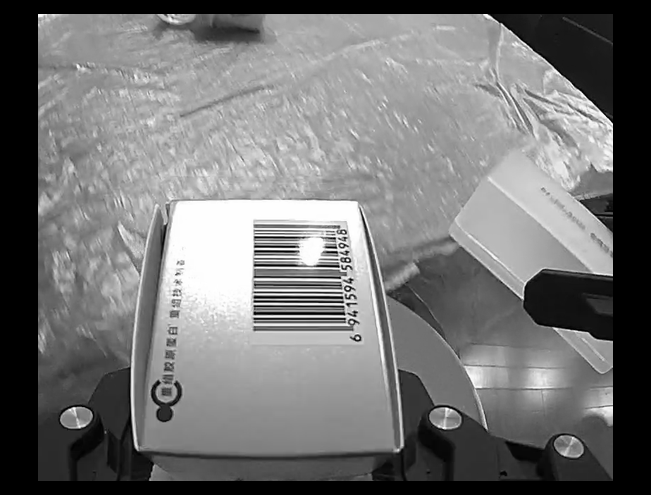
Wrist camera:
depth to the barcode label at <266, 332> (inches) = 3.1
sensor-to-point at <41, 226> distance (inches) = 6.0
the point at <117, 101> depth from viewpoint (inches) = 8.1
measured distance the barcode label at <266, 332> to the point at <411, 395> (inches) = 1.4
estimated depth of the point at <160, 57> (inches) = 9.4
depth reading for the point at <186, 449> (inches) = 2.5
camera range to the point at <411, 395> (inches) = 3.5
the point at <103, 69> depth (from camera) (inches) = 8.7
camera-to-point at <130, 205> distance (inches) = 6.6
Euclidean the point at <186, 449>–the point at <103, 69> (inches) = 9.4
